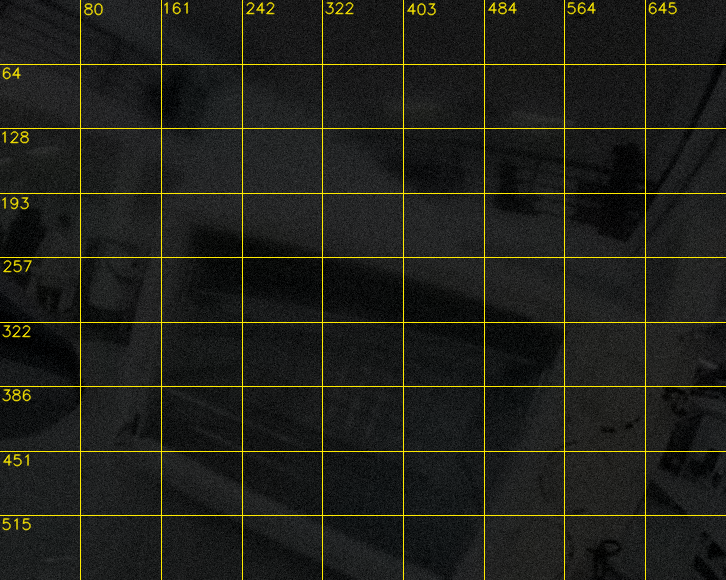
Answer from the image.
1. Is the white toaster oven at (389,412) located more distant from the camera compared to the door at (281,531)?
Yes.
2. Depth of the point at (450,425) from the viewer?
Approximately 51.4 centimeters.
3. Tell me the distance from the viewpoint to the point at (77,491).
Approximately 24.1 centimeters.
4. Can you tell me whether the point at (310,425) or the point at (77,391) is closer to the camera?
The point at (77,391).
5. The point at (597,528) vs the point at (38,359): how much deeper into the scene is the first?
Approximately 15.3 centimeters.
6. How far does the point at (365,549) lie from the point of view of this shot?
Approximately 29.5 centimeters.
